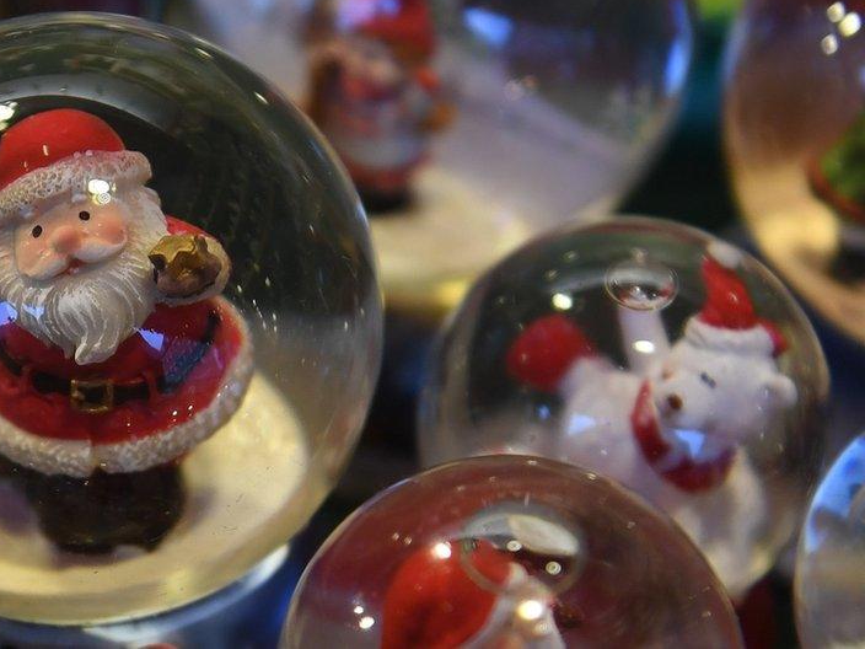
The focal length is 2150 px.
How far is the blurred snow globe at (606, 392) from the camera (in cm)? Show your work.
Opposite edges: (446, 320), (817, 479)
Actual span ≈ 4.5 cm
Span in pixels = √((817 − 446)² + (479 − 320)²) = 404 px
Depth = focal length × actual span / span in pixels = 2150 × 4.5 / 404 = 23.9 cm
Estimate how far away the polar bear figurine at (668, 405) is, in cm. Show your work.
Opposite edges: (537, 318), (739, 596)
Actual span ≈ 3.8 cm
Span in pixels = √((739 − 537)² + (596 − 318)²) = 344 px
Depth = focal length × actual span / span in pixels = 2150 × 3.8 / 344 = 23.8 cm
